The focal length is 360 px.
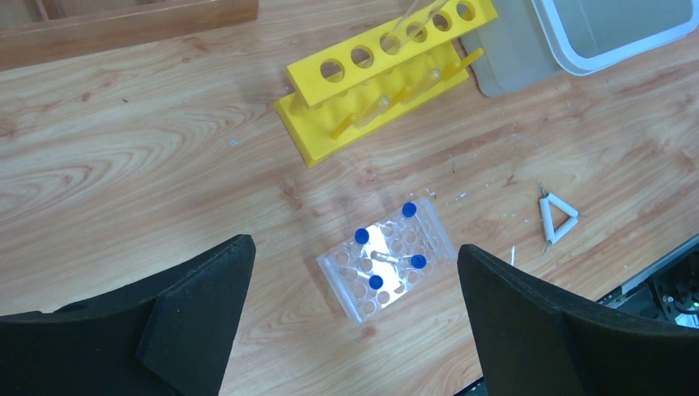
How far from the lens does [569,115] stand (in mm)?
506

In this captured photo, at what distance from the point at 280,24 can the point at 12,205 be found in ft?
0.99

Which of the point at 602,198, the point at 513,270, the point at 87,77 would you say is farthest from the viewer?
the point at 602,198

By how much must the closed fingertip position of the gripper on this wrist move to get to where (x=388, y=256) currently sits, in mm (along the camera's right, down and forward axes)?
(35, 38, 222)

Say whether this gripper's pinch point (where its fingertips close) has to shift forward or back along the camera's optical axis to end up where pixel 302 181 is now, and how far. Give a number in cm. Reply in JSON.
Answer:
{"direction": "forward", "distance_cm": 23.2}

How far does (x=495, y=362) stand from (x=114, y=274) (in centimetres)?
33.9

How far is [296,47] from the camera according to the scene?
1.284 feet

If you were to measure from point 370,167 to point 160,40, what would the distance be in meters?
0.25

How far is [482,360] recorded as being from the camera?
119 millimetres

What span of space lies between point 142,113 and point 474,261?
13.50 inches

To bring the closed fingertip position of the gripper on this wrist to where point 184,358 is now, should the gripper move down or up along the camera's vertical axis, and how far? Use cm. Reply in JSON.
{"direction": "down", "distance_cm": 2.3}

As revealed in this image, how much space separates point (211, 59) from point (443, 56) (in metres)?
0.27

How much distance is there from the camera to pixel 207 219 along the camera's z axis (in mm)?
349

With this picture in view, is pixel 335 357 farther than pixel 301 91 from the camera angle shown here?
Yes

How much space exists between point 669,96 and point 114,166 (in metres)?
0.79

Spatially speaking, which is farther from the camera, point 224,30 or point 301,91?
point 224,30

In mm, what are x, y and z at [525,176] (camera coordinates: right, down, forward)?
(226, -34, 472)

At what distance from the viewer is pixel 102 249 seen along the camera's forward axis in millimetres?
320

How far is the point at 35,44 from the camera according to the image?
0.29 m

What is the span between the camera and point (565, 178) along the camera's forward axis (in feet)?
1.62

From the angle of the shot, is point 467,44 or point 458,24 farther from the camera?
point 467,44

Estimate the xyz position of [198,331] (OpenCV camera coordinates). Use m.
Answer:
(-0.045, 0.037, 0.100)

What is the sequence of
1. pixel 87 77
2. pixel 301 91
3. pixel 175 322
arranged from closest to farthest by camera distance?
1. pixel 175 322
2. pixel 301 91
3. pixel 87 77

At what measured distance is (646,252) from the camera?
52.9cm

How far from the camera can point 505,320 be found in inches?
3.95

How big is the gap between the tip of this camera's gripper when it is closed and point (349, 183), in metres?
0.25

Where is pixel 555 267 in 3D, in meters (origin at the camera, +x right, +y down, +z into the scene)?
(0.269, 0.089, 0.474)
